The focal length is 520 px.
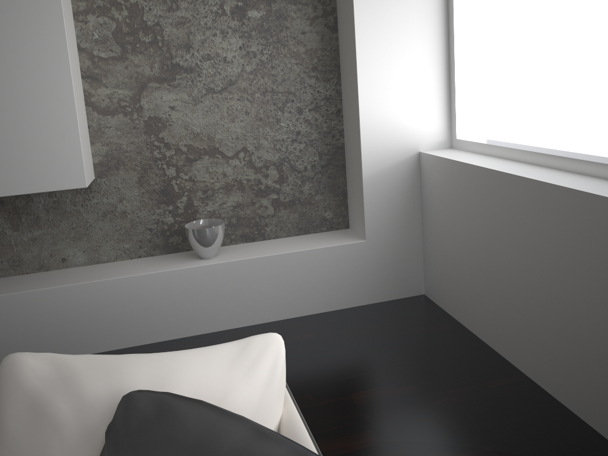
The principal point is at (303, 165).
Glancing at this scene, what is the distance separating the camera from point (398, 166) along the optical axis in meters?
3.00

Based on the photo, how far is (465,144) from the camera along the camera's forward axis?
2917 mm

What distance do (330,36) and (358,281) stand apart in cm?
144

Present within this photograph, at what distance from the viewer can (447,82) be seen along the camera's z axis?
3.00m

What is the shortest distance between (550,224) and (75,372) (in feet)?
5.67

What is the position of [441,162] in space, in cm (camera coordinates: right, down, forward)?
(73, -1, 278)

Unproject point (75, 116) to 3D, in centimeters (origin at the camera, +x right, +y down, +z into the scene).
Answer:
(-111, -24, 253)

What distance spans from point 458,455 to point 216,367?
122 centimetres

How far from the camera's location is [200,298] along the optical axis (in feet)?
9.22

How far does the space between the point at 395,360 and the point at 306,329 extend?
56 centimetres

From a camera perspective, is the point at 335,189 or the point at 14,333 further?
the point at 335,189

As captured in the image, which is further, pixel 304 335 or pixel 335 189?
pixel 335 189

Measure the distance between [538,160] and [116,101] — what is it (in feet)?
7.06

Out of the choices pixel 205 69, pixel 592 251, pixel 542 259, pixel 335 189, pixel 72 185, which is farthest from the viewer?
pixel 335 189

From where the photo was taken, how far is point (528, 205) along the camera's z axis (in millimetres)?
2125

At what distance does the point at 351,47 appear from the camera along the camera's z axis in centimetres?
290

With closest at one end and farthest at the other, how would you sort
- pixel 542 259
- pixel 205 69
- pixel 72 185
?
pixel 542 259, pixel 72 185, pixel 205 69

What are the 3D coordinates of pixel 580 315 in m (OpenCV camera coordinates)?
(1.01, 0.55, 1.90)

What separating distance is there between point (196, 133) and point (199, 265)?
74 cm

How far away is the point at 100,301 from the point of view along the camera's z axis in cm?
268

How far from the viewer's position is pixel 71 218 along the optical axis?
9.38 ft

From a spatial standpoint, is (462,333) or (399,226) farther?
(399,226)

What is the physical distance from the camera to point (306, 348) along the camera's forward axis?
261cm
